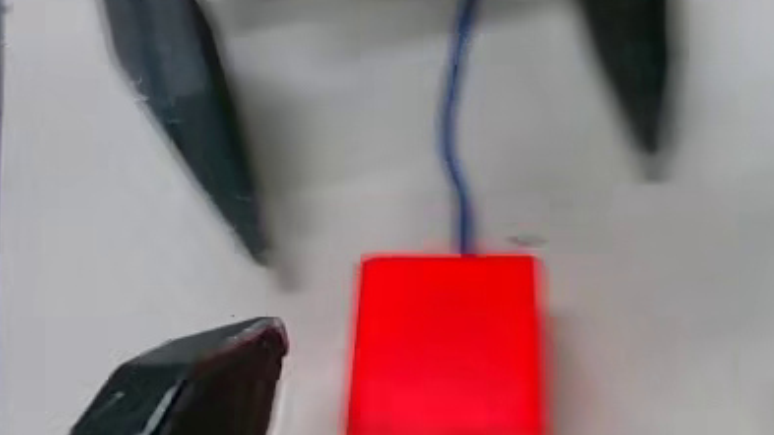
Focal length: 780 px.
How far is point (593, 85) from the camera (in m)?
0.162
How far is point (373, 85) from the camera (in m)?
0.166
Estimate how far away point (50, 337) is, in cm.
14.9
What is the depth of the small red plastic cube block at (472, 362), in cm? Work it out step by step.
Physical span ≈ 2.8 cm
Edges: (354, 364), (543, 361)
Span in the image = √((543 - 354)² + (364 - 361)²) = 189 px
Depth = focal length × physical span / span in the image = 780 × 2.8 / 189 = 11.6 cm
